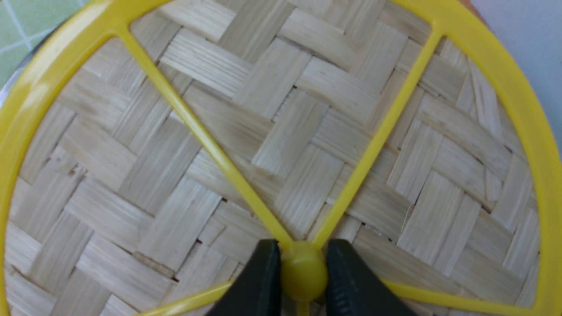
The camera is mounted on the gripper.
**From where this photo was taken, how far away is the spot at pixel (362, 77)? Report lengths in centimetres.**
13.5cm, roughly.

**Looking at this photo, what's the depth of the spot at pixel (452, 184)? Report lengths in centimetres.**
Depth: 13.4cm.

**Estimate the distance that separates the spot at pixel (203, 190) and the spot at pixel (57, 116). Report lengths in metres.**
I'd say 0.052m.

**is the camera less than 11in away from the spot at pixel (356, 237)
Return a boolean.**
true

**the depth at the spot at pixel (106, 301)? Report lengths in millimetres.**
It's roughly 118mm from the lens.

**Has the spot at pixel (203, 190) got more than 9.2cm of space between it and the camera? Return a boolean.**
true

